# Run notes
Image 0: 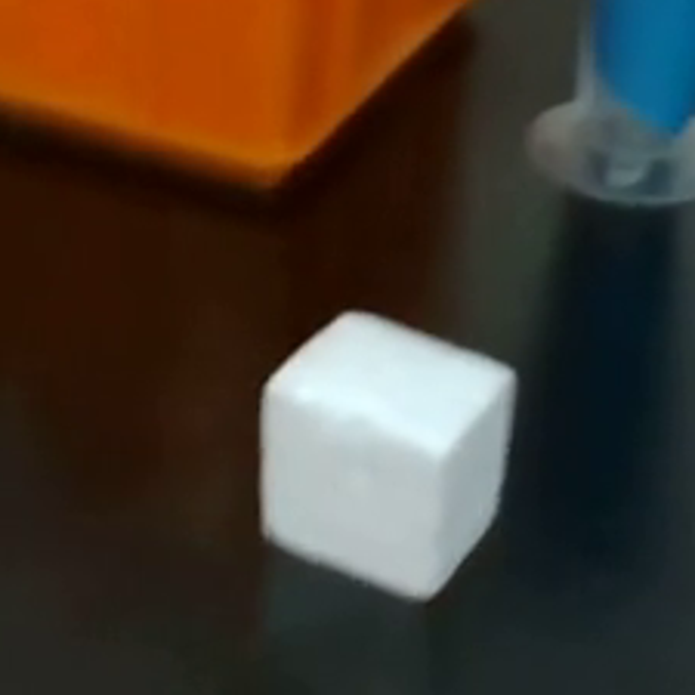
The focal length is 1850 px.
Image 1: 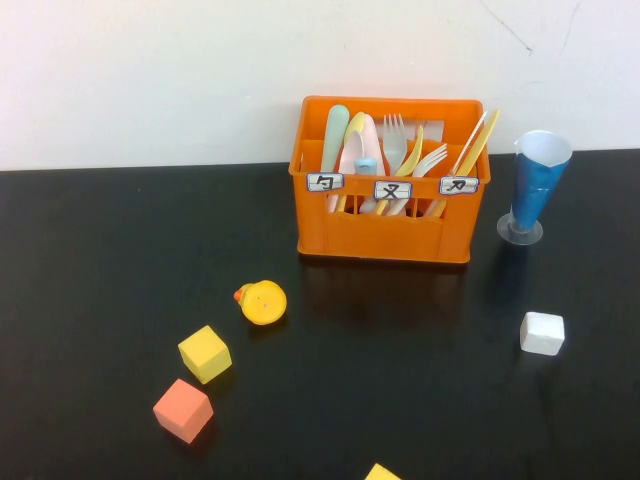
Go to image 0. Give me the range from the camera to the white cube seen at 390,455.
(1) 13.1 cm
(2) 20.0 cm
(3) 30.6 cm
3
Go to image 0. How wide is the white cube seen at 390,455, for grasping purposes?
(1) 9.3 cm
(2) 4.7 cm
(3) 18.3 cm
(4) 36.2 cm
2
